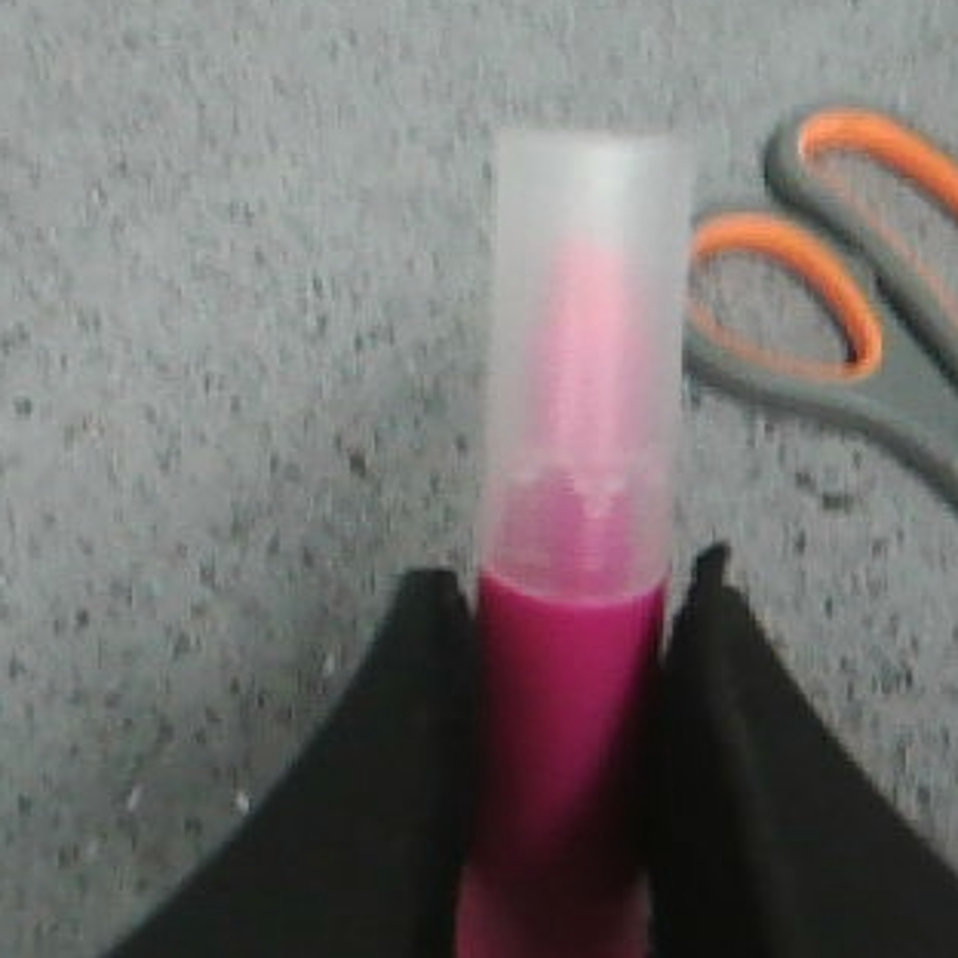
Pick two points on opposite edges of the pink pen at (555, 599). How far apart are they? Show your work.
True span: about 1.3 cm
Opposite edges: (480, 595), (661, 605)
Span in the image = sqrt((661 - 480)^2 + (605 - 595)^2) = 181 px
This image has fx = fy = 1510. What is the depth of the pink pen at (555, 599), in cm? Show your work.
Distance from the camera = focal length * true span / span in the image = 1510 * 1.3 / 181 = 10.8 cm
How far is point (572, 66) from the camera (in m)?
0.331
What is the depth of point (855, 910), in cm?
7.3
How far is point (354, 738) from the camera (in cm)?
8.8
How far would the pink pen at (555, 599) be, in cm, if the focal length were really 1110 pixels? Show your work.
Distance from the camera = focal length * true span / span in the image = 1110 * 1.3 / 181 = 8.0 cm
